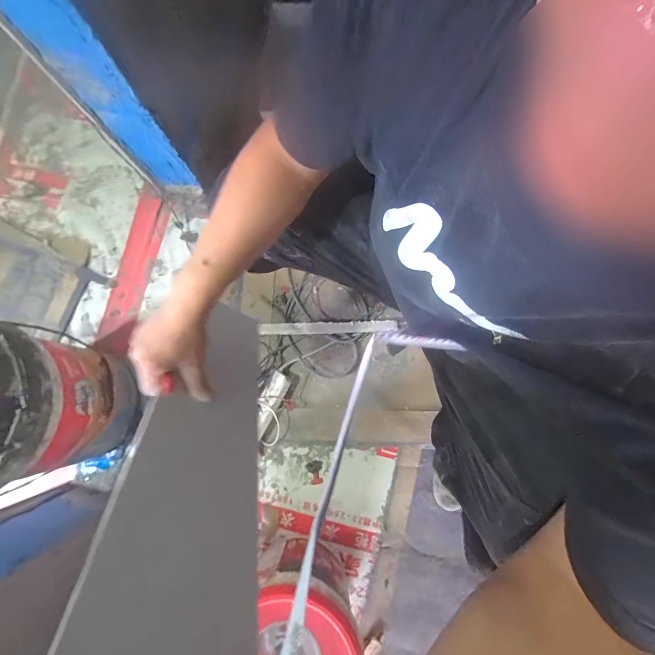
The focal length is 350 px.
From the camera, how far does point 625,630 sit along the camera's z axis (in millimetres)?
231

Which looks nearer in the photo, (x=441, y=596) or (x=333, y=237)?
(x=333, y=237)

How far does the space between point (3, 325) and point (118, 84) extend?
1.576 ft

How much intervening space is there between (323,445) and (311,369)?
19.6 cm

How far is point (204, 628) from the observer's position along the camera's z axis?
0.985 feet

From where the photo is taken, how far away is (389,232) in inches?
13.47

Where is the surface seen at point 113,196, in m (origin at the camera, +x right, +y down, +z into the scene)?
(-0.617, -0.377, 0.998)

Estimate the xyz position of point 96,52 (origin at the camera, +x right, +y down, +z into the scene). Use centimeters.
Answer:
(-35.1, -41.8, 52.7)

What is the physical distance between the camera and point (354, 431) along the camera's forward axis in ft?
2.89

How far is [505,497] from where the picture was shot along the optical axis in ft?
1.33

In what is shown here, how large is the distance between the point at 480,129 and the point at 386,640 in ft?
3.38

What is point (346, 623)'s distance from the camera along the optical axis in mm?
596

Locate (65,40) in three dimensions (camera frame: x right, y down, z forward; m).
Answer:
(-0.388, -0.425, 0.514)

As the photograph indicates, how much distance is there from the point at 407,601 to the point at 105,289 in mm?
1107

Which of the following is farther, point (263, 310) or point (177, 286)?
point (263, 310)

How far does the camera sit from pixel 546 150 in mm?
201

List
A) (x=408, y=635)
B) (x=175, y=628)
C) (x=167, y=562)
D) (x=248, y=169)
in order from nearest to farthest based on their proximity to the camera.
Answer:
1. (x=175, y=628)
2. (x=167, y=562)
3. (x=248, y=169)
4. (x=408, y=635)

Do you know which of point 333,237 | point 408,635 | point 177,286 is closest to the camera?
point 177,286

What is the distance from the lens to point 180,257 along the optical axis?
96.2 centimetres

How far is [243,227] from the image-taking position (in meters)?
0.42

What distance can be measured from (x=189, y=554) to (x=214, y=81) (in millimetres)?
933

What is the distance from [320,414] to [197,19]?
856 millimetres

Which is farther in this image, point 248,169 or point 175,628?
point 248,169
